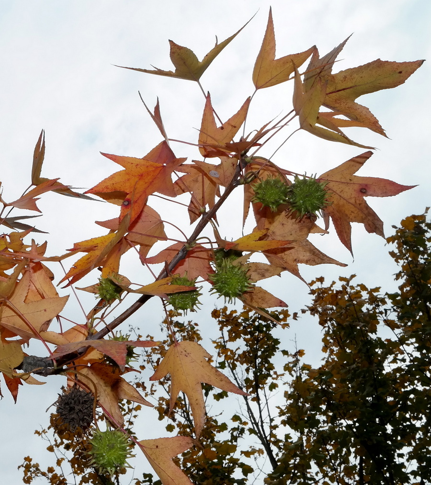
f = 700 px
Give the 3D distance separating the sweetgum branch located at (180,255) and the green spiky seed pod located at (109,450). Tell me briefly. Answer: About 0.156 m.
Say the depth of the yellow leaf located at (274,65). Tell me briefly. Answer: About 0.543 m.
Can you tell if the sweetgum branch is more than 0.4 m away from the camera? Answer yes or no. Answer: Yes.
